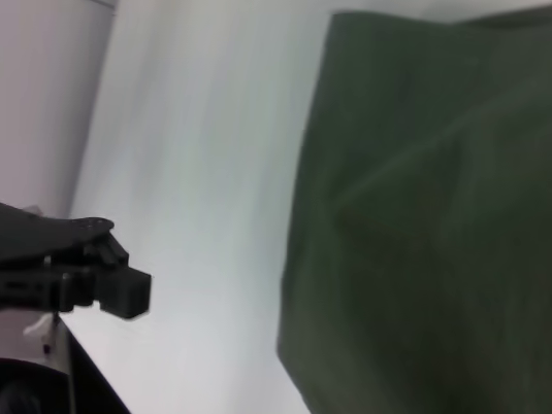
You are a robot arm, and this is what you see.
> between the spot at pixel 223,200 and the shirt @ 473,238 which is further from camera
The spot at pixel 223,200.
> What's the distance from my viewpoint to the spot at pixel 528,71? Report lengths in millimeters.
About 263mm.
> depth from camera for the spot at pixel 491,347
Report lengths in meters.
About 0.257m.
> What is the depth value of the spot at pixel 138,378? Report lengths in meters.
About 0.549m.
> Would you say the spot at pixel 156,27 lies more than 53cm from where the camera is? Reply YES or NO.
YES.
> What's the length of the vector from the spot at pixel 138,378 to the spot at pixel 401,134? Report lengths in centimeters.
About 34.4cm.
